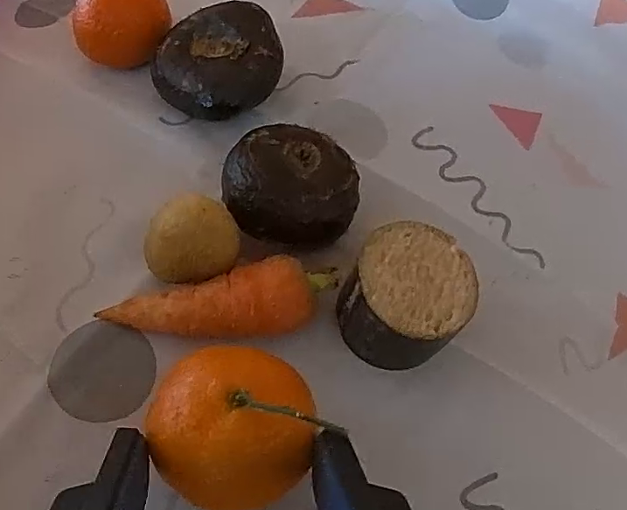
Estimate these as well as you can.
what is distance of the potato at (191, 239) to the camera
Use centimetres.
14 cm

what is distance of the carrot at (219, 297) to the camera
Use centimetres.
14 cm

what is distance of the spot at pixel (458, 56) to the camera
Use centimetres.
23 cm

what is distance of the stemmed orange at (233, 429) to the camera
Use centimetres.
11 cm

what is distance of the spot at pixel (66, 311) to the camera
Use centimetres.
15 cm

what is distance of the cut stump at (407, 293) to the camera
Use centimetres.
14 cm

How far is the spot at pixel (377, 108) from me, looking through this camera in centimetres?
21 cm

Tell me the distance from the camera to the spot at pixel (292, 1). Use centimetres.
24 cm

